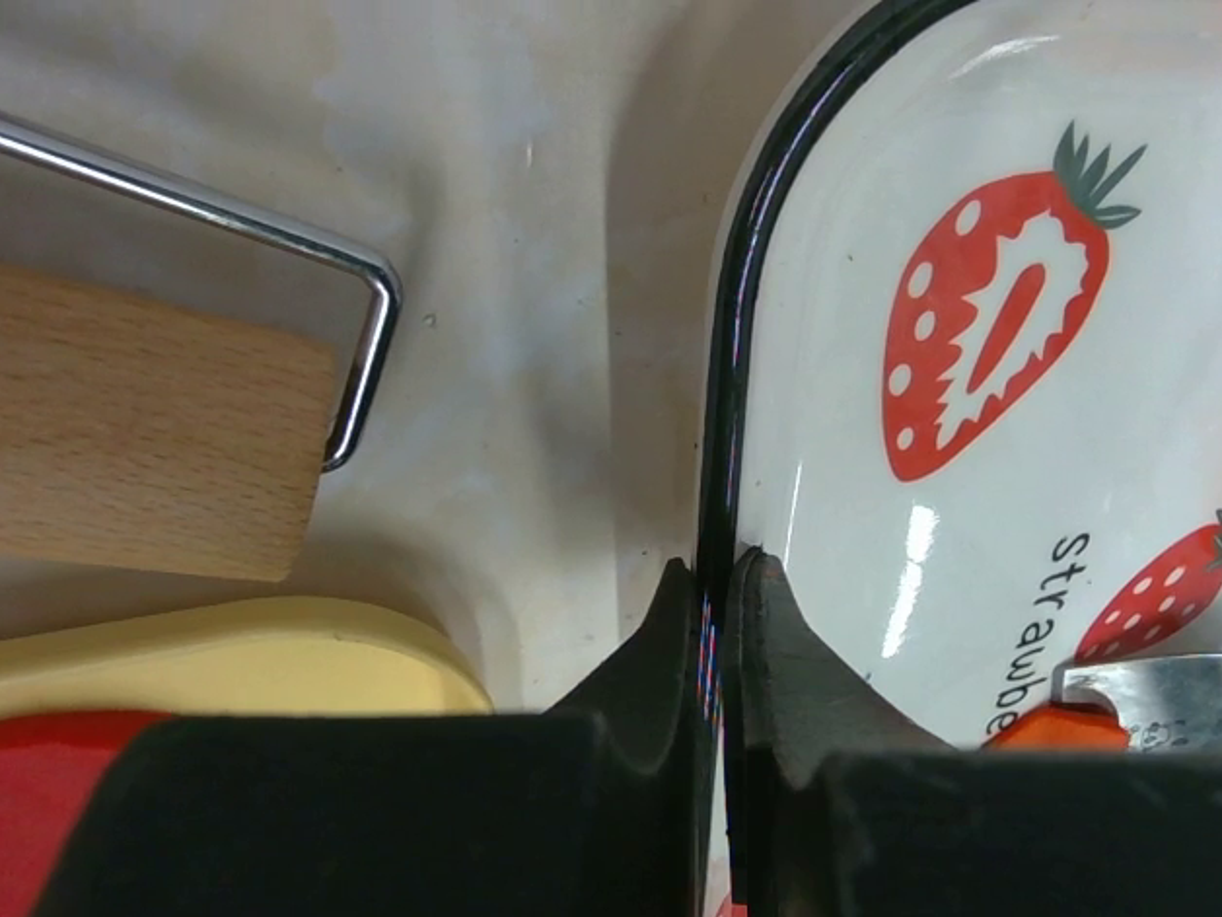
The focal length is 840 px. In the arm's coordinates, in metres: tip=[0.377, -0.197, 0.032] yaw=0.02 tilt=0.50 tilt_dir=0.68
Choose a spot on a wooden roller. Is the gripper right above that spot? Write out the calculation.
Wooden roller: at (111, 419)
Spot straight below the gripper: (702, 535)
Offset right in the image ~ -0.074 m
Offset up in the image ~ 0.055 m
Image right, in the arm's axes = (cos(yaw), sin(yaw)) = (cos(0.02), sin(0.02)) = (1.000, 0.020)
Image up, in the arm's axes = (-sin(yaw), cos(yaw)) = (-0.020, 1.000)
Move = offset right * image right + offset up * image up = -0.074 * (1.000, 0.020) + 0.055 * (-0.020, 1.000) = (-0.075, 0.054) m
New position = tip + move = (0.377, -0.197) + (-0.075, 0.054) = (0.302, -0.143) m
Length of the move = sqrt((-0.075)**2 + 0.054**2) = 0.092 m
Lined up (within 0.02 m)? 0.092 >= 0.02, so no
